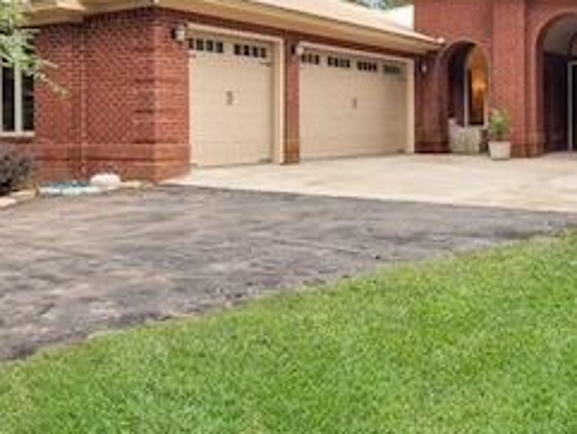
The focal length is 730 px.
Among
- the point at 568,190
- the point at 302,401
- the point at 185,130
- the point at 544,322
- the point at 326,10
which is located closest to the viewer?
the point at 302,401

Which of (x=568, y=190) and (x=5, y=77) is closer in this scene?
(x=568, y=190)

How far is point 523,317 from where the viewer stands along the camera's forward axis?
13.4 ft

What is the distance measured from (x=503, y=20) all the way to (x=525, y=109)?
2018mm

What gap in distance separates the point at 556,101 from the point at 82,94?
413 inches

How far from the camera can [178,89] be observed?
11.7m

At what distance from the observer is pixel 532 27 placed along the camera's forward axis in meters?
14.8

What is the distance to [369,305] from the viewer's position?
441cm

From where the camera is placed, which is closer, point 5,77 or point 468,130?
point 5,77

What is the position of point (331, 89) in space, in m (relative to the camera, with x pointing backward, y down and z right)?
(-15.11, -2.65, 0.92)

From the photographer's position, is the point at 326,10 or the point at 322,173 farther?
the point at 326,10

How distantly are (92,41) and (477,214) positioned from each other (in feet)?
24.4

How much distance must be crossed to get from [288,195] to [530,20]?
27.1 feet

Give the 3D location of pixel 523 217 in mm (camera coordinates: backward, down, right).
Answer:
(-7139, 4, 2358)

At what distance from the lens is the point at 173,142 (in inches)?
462

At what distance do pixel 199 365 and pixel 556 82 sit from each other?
48.8ft

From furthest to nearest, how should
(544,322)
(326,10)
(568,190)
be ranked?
(326,10) → (568,190) → (544,322)

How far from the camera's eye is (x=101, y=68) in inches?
476

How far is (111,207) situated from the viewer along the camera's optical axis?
931 cm

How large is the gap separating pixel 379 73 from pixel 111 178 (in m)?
7.36

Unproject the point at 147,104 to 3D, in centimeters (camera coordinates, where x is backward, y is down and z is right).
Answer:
(-1147, -174, -207)

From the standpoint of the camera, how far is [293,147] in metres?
14.1

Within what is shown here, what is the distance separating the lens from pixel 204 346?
13.0 ft
